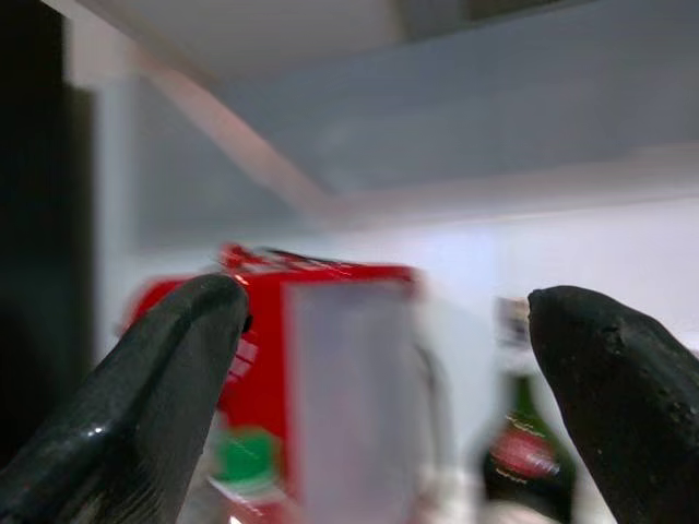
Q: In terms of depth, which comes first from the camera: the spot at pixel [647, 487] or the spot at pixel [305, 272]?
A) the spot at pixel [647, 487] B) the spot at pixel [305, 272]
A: A
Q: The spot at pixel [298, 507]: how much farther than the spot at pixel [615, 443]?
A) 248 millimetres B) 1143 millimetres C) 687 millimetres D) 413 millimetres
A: A
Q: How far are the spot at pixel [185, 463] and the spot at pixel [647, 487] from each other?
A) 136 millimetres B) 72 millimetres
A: B
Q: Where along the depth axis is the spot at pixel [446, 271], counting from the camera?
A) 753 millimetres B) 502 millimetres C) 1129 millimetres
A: B
